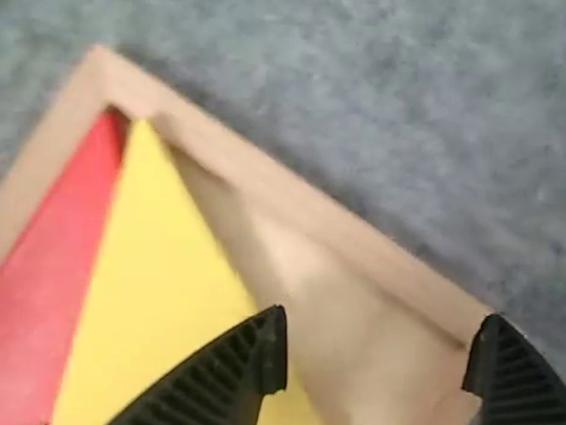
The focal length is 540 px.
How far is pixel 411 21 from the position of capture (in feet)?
0.448

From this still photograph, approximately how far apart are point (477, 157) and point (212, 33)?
0.073 m

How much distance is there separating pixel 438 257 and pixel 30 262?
0.099 metres

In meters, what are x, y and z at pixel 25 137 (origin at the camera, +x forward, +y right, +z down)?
(0.138, -0.063, -0.018)

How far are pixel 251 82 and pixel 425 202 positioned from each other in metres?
0.053

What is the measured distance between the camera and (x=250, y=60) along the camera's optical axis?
13.7cm

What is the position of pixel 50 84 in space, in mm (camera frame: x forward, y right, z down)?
(138, -57, -31)

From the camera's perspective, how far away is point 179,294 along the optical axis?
0.127 meters

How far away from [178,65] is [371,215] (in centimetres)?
6.1

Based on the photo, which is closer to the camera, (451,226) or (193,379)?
(193,379)

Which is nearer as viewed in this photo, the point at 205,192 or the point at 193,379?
the point at 193,379

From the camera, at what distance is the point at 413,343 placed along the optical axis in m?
0.136

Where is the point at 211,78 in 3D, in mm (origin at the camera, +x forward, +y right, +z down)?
(137, -18, -33)

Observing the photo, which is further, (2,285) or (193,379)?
(2,285)

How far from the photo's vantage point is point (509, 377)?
0.319 feet

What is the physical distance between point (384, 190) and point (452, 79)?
32mm

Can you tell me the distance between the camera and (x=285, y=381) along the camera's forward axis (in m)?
0.115

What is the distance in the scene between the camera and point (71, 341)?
0.422 ft

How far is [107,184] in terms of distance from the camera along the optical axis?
0.128 meters

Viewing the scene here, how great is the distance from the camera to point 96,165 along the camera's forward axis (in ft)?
0.421

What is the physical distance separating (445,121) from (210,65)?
60 mm
